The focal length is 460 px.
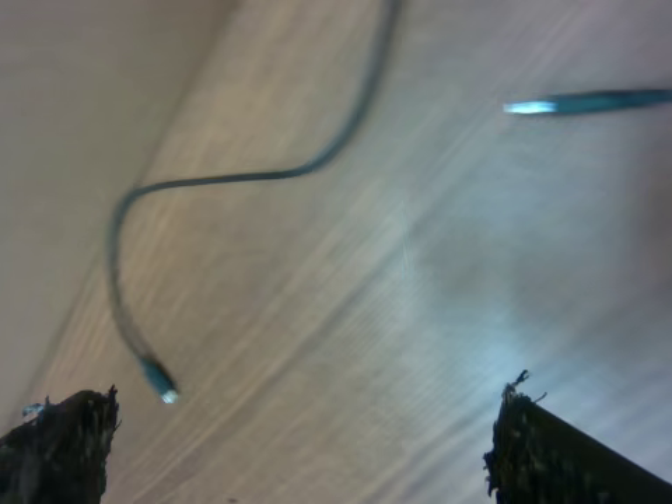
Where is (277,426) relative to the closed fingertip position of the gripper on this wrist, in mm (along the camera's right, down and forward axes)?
(-31, 75, 190)

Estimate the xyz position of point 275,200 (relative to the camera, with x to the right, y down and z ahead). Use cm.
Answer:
(-3.7, -3.1, 27.1)

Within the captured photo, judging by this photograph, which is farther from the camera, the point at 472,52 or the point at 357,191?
the point at 357,191

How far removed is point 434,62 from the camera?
221 mm

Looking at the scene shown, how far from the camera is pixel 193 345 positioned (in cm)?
31.2

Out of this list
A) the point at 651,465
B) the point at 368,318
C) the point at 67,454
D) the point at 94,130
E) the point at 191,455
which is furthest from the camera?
the point at 191,455

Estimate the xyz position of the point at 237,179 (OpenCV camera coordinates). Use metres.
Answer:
(-0.062, -0.045, 0.282)

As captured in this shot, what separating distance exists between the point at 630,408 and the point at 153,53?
0.303 metres

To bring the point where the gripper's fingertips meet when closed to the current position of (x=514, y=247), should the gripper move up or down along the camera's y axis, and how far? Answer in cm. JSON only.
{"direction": "up", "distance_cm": 3.7}

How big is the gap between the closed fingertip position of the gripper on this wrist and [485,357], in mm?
151

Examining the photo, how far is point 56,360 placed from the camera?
0.393m

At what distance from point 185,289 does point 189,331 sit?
3.0cm

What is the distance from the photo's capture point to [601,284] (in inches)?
7.83

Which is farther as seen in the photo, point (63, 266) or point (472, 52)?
point (63, 266)

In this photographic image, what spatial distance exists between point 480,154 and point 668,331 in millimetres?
105

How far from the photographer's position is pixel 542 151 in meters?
0.204

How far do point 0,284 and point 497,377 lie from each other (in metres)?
0.328

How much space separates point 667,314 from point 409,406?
122 mm

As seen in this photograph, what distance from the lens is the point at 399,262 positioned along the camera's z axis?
23.9 cm

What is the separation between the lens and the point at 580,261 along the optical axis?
0.202m

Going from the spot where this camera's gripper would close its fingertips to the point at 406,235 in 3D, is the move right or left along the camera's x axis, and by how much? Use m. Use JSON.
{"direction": "right", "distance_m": 0.042}

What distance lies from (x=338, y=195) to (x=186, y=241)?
12.0 centimetres

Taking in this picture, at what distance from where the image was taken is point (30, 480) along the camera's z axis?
0.212 ft

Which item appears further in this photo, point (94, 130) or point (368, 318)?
point (94, 130)

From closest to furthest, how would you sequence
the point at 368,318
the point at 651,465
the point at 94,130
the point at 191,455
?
the point at 651,465, the point at 368,318, the point at 94,130, the point at 191,455

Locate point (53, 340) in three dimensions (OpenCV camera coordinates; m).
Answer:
(-0.255, 0.080, 0.393)

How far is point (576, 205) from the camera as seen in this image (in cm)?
20.1
